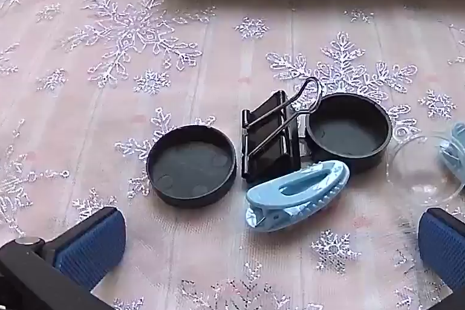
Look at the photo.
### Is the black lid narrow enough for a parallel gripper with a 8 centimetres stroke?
yes

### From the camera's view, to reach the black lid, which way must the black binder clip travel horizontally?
left

